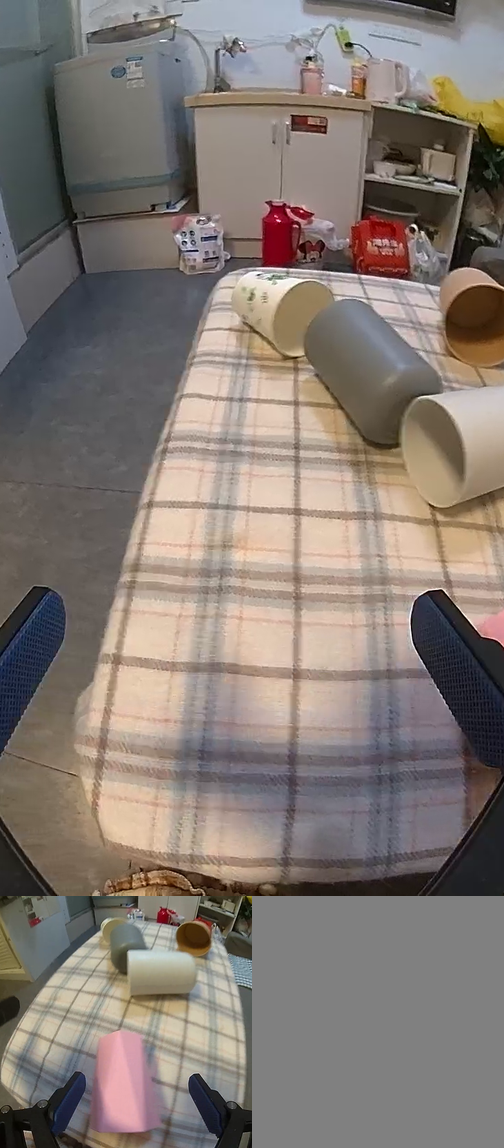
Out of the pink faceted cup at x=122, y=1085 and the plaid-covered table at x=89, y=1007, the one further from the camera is the plaid-covered table.
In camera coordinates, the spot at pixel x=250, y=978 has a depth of 21.3 in.
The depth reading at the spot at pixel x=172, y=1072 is 6.7 in.
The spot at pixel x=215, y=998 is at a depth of 9.1 in.
